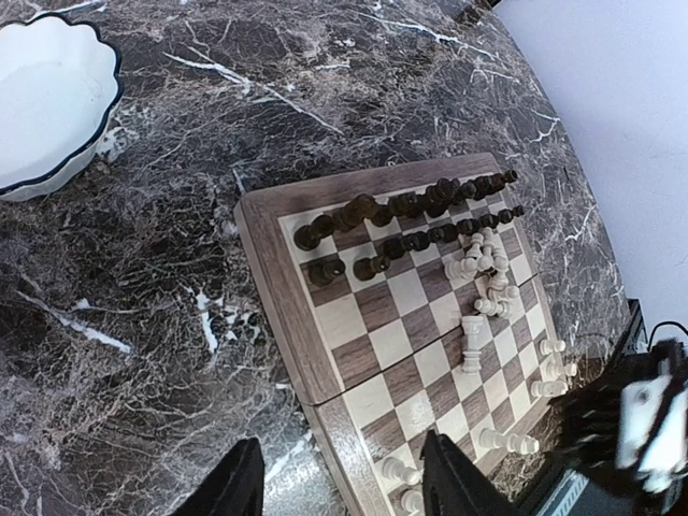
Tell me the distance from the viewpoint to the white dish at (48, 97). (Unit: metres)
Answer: 0.192 metres
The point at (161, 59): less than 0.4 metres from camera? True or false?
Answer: true
